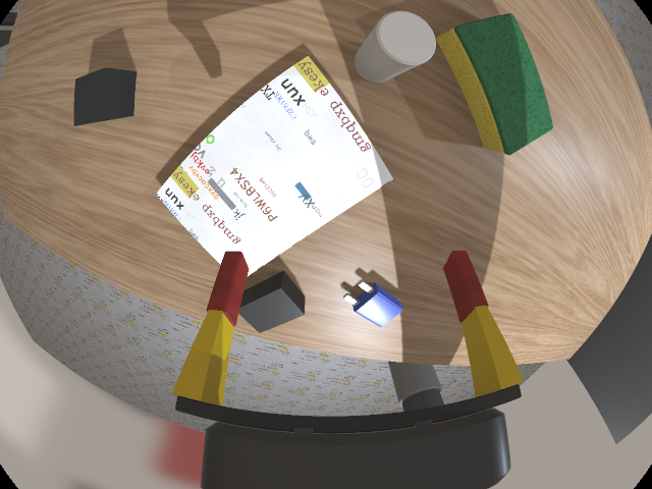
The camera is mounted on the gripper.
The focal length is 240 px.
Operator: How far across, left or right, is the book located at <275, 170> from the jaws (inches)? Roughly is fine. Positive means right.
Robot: -2
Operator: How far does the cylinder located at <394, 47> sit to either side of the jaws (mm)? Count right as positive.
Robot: 23
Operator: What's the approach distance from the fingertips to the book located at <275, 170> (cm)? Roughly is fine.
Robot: 9
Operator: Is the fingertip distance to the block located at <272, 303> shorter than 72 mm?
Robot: No.
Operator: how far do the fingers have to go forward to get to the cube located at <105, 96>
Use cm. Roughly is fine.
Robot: 8
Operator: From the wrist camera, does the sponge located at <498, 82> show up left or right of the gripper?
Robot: right
